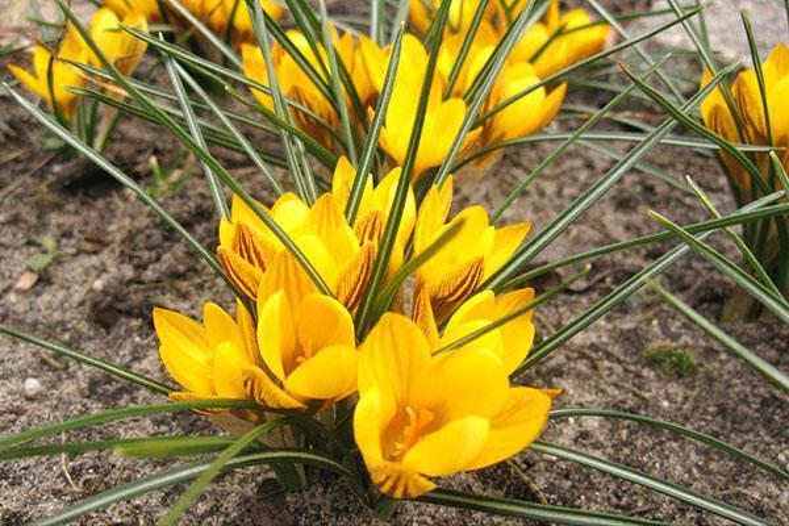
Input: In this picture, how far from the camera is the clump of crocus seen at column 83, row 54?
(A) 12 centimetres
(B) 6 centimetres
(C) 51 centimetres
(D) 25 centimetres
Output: (C)
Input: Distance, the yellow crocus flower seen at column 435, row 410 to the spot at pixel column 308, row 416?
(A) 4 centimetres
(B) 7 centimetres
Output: (A)
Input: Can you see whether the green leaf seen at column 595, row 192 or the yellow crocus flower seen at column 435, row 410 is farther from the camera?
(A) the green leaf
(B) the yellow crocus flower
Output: (A)
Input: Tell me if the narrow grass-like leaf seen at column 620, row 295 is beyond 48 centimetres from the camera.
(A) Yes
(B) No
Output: (B)
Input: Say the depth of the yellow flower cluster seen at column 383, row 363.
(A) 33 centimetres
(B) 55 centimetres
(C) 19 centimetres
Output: (A)
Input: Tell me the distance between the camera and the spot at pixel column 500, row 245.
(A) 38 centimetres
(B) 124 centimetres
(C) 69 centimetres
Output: (A)
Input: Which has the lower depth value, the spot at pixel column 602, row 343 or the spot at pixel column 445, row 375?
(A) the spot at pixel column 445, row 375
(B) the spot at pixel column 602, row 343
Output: (A)
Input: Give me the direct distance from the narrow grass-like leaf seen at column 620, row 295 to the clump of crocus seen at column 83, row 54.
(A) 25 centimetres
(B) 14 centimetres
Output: (A)
